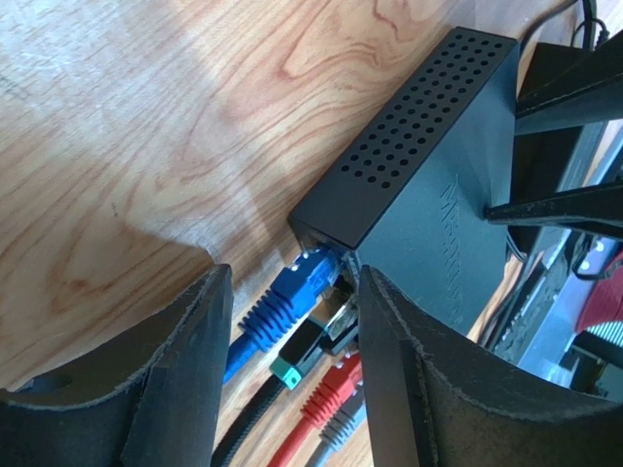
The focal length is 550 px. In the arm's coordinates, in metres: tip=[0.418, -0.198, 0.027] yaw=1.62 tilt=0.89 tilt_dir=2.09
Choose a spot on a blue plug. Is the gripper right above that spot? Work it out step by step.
Blue plug: pixel (290, 290)
Where the gripper would land: (249, 258)
Gap right in the image ≈ 0.002 m
Gap up in the image ≈ -0.006 m
Image right, in the arm's axes = (cos(yaw), sin(yaw)) = (cos(1.62), sin(1.62)) = (-0.049, 0.999)
Image up, in the arm's axes = (-sin(yaw), cos(yaw)) = (-0.999, -0.049)
Move = gap right · image right + gap up · image up = 0.002 · (-0.049, 0.999) + (-0.006) · (-0.999, -0.049) = (0.006, 0.002) m
Target = tip + move = (0.418, -0.198) + (0.006, 0.002) = (0.424, -0.196) m
Length of the move = √(0.006² + 0.002²) = 0.006 m
Lined up (within 0.02 m)? 0.006 < 0.02, so yes
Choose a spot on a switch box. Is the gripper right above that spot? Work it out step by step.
Switch box: pixel (433, 219)
Where the gripper would land: (249, 258)
Gap right in the image ≈ 0.063 m
Gap up in the image ≈ -0.005 m (measured parallel to the ground, though from here the point appears above the landing spot)
Image right, in the arm's axes = (cos(yaw), sin(yaw)) = (cos(1.62), sin(1.62)) = (-0.049, 0.999)
Image up, in the arm's axes = (-sin(yaw), cos(yaw)) = (-0.999, -0.049)
Move = gap right · image right + gap up · image up = 0.063 · (-0.049, 0.999) + (-0.005) · (-0.999, -0.049) = (0.002, 0.063) m
Target = tip + move = (0.418, -0.198) + (0.002, 0.063) = (0.420, -0.135) m
Length of the move = √(0.002² + 0.063²) = 0.063 m
Lined up (within 0.02 m)? 0.063 ≥ 0.02, so no
